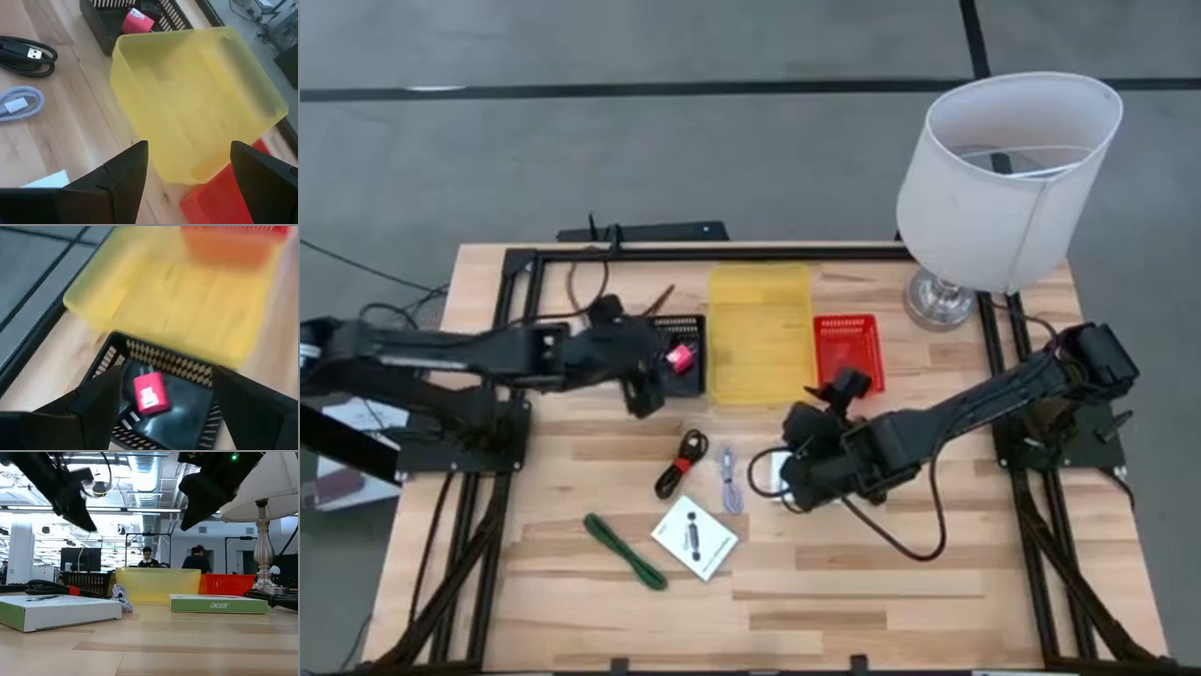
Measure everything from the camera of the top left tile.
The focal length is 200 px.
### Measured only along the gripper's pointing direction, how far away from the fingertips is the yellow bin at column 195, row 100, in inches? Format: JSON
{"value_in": 9.1}

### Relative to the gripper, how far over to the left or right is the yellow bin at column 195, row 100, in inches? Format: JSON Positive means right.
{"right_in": 1.2}

